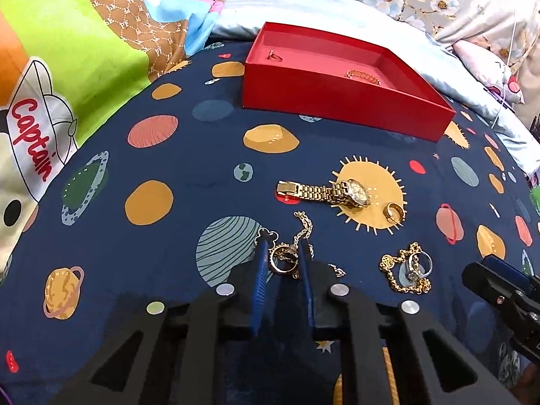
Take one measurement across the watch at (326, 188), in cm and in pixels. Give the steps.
True span ≈ 6.6 cm
Edge pixels: (278, 182), (368, 195)
Apparent span = √((368 − 278)² + (195 − 182)²) = 91 px
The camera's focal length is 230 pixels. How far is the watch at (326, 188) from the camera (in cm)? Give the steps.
Depth = focal length × true span / apparent span = 230 × 6.6 / 91 = 16.7 cm
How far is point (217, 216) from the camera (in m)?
0.14
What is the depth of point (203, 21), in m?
0.34
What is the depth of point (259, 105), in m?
0.21
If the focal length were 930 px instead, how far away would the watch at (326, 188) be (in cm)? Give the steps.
Depth = focal length × true span / apparent span = 930 × 6.6 / 91 = 67.5 cm
